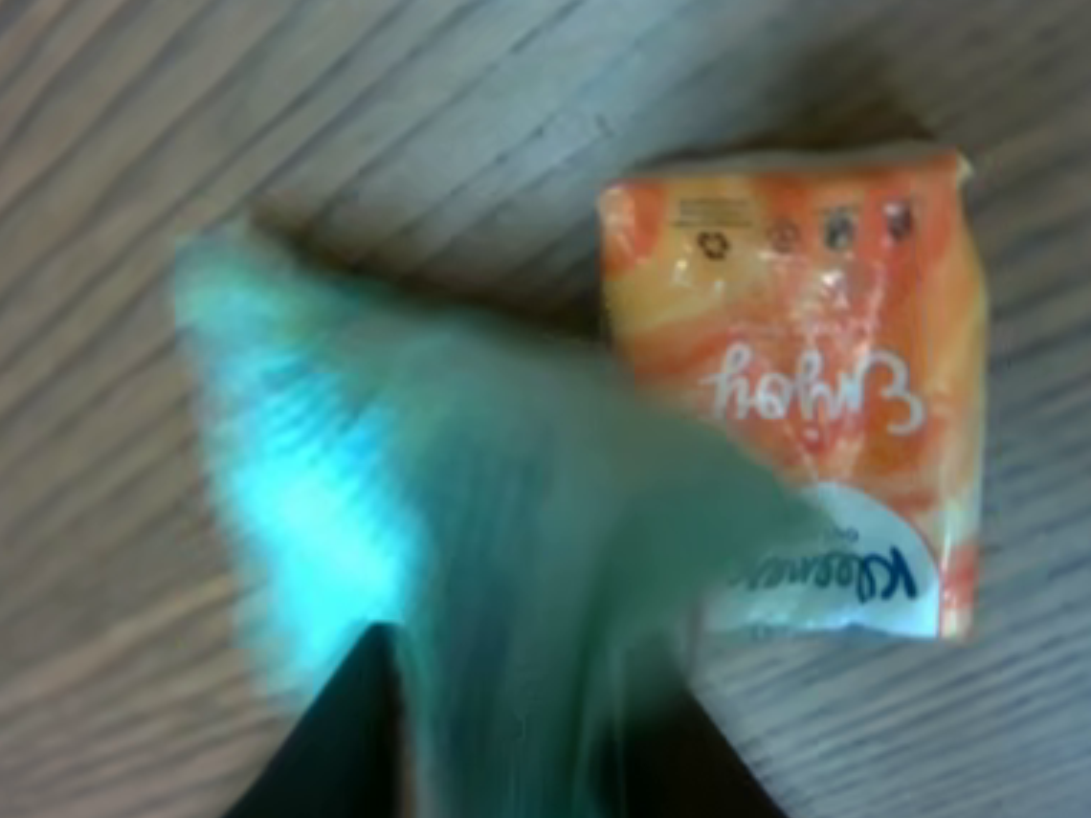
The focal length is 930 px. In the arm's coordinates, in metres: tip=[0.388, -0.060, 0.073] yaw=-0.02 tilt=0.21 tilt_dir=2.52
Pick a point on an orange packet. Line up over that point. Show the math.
Orange packet: at (788, 262)
Where the gripper would land: (612, 396)
Error right in the picture ~ 0.026 m
Error up in the picture ~ 0.033 m
Picture right, in the arm's axes = (cos(yaw), sin(yaw)) = (cos(-0.02), sin(-0.02)) = (1.000, -0.020)
Picture up, in the arm's axes = (-sin(yaw), cos(yaw)) = (0.020, 1.000)
Move = error right * picture right + error up * picture up = 0.026 * (1.000, -0.020) + 0.033 * (0.020, 1.000) = (0.027, 0.032) m
New position = tip + move = (0.388, -0.060) + (0.027, 0.032) = (0.415, -0.028) m
Distance to move = sqrt(0.027**2 + 0.032**2) = 0.042 m
Lined up before the move (within 0.02 m)? 0.042 >= 0.02, so no
